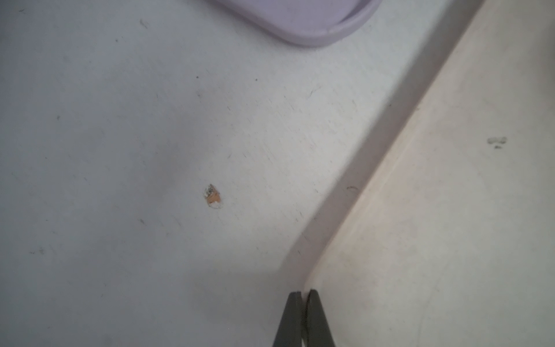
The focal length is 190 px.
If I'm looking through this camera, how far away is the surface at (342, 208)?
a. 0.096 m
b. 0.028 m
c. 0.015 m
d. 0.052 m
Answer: a
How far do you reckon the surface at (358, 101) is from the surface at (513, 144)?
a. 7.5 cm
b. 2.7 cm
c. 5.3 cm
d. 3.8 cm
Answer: a
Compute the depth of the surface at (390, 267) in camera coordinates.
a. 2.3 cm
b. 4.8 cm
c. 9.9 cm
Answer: c
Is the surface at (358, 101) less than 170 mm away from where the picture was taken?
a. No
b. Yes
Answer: b
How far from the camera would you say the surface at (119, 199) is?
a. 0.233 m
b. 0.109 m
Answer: b
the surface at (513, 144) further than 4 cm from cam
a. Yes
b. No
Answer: a
